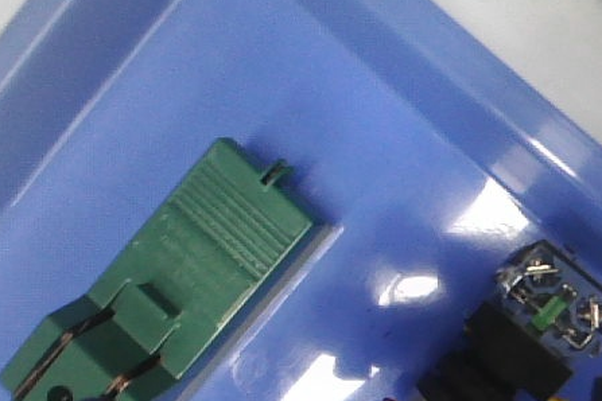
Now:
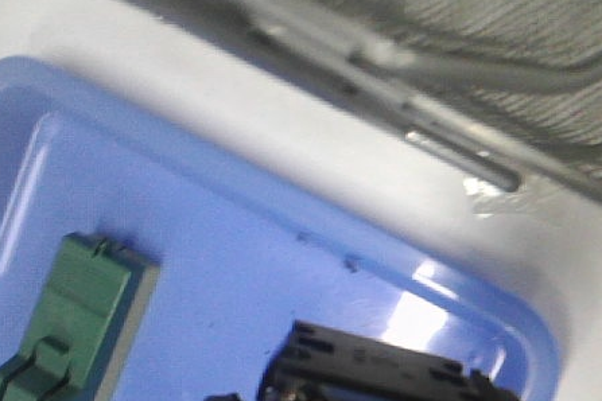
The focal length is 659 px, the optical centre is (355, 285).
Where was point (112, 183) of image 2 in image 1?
[294, 82]
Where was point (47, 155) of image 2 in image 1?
[203, 12]
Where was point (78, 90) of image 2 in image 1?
out of view
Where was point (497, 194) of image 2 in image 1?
out of view
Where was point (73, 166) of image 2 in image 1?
[239, 39]
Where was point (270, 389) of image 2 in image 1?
on the gripper
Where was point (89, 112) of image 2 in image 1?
out of view
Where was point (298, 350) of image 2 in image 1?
on the gripper
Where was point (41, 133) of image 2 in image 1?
out of view
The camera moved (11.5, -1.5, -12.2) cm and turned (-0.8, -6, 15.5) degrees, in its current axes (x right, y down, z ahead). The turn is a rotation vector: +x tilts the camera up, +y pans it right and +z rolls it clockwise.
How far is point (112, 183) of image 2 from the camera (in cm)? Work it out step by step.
In image 1: (294, 82)
Lens distortion: small
Corrected for the turn = (294, 82) rotated by (0.8, 6, -15.5) degrees = (309, 88)
Parallax in x = 309 - 112 = 197 px
Pixels from centre = 309 - 355 = -46 px
Depth = (focal length * move right - pixels from centre * move ahead) / parallax = (659 * 11.5 - (-46) * (-12.2)) / 197 = (7578.5 - 561.2) / 197 = 7017.3 / 197 = 35.6 cm
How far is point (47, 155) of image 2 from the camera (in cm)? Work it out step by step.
In image 1: (203, 12)
Lens distortion: small
Corrected for the turn = (203, 12) rotated by (0.8, 6, -15.5) degrees = (206, 48)
Parallax in x = 206 - 47 = 159 px
Pixels from centre = 206 - 355 = -149 px
Depth = (focal length * move right - pixels from centre * move ahead) / parallax = (659 * 11.5 - (-149) * (-12.2)) / 159 = (7578.5 - 1817.8) / 159 = 5760.7 / 159 = 36.2 cm
